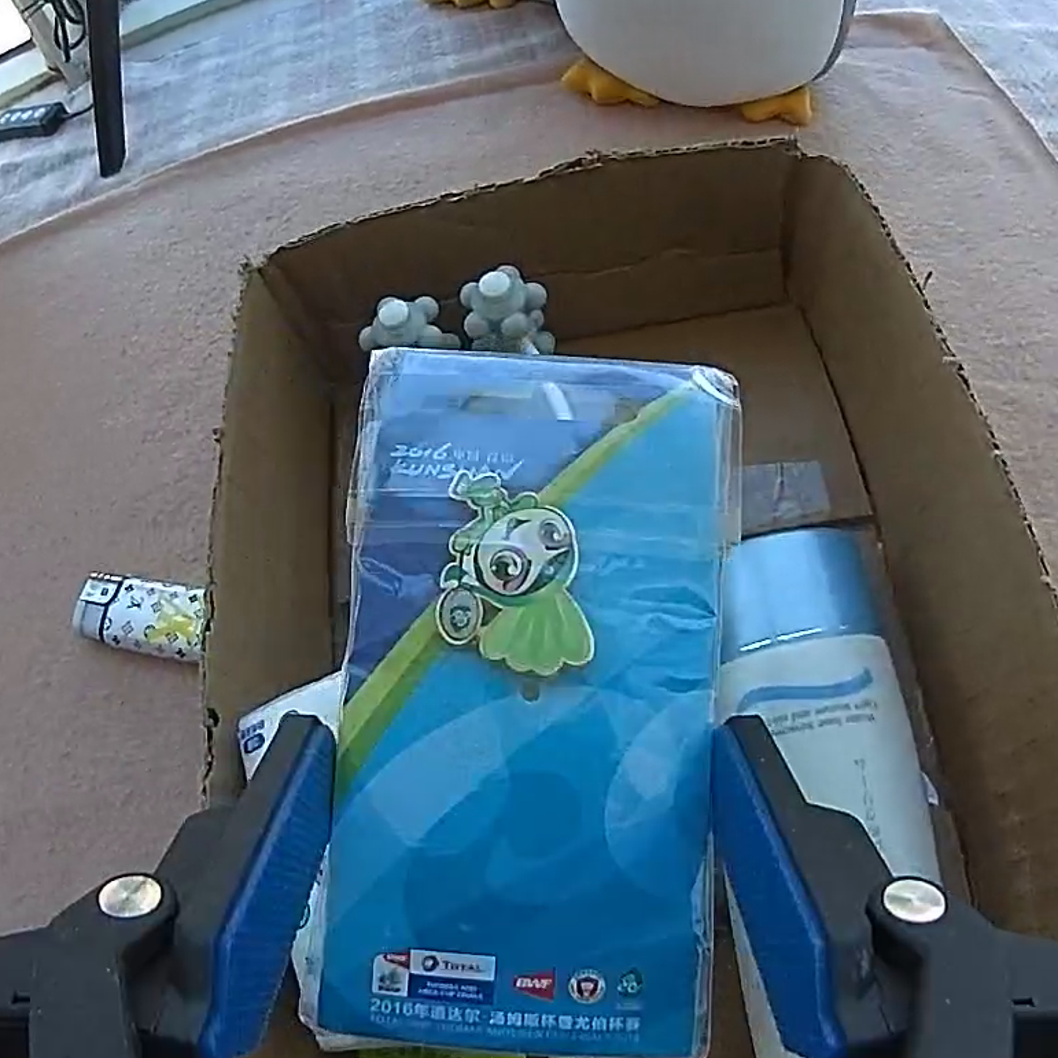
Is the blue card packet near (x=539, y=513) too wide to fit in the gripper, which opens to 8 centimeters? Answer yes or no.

no

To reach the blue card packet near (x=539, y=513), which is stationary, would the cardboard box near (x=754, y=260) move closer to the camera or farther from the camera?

closer

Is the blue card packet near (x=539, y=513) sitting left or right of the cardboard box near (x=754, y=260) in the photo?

left

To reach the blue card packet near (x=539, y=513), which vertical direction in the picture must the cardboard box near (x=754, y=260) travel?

down

